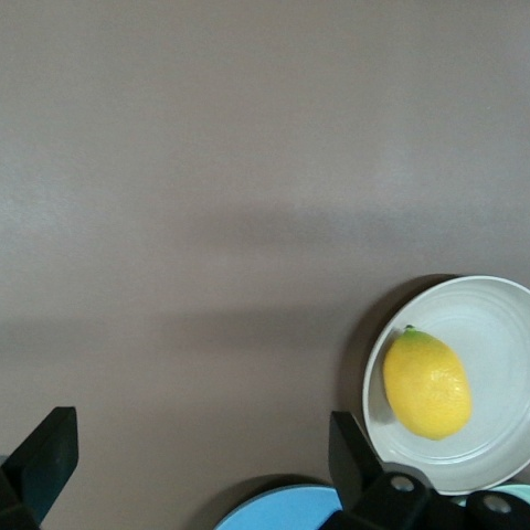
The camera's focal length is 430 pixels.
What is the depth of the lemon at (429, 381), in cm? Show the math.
Real size ≈ 6.7 cm
Endpoints: (396, 415), (456, 355)
Size in pixels = √((456 − 396)² + (415 − 355)²) = 85 px
Depth = focal length × real size ÷ size in pixels = 430 × 6.7 ÷ 85 = 33.9 cm
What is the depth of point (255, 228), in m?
0.352
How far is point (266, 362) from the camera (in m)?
0.367
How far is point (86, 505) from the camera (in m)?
0.358
